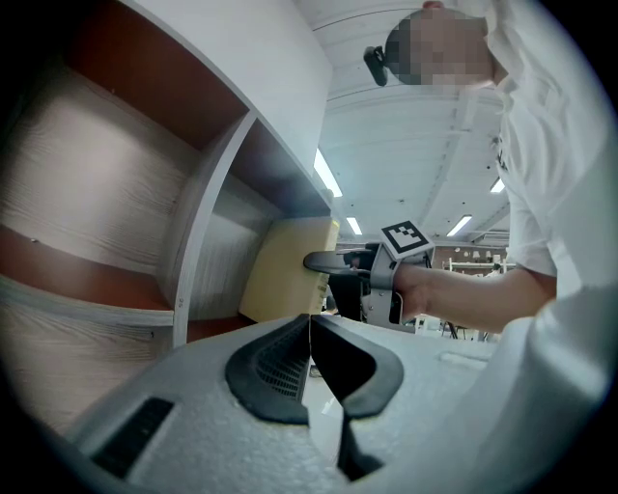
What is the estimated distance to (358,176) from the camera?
7.779ft

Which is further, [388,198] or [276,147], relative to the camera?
[388,198]

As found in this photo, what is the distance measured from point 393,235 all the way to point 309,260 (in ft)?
0.436

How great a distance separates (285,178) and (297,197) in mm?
63

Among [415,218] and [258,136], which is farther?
[415,218]

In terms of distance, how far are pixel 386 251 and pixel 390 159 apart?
239.3 centimetres

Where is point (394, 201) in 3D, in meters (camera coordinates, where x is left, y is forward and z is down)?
(-1.856, 2.860, -0.946)

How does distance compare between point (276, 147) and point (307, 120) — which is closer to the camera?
point (276, 147)

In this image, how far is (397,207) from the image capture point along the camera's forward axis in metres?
3.078

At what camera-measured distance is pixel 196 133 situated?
14.3 centimetres

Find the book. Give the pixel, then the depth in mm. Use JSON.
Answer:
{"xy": [285, 265], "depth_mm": 270}

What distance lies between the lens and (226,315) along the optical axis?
241 mm

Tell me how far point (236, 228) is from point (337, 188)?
2133 mm

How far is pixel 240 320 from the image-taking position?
249 mm

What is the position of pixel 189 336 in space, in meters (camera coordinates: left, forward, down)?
(0.156, 0.139, 0.120)

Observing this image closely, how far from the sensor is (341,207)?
140.91 inches

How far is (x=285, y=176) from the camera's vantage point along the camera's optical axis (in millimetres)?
236

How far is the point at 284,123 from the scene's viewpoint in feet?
1.168
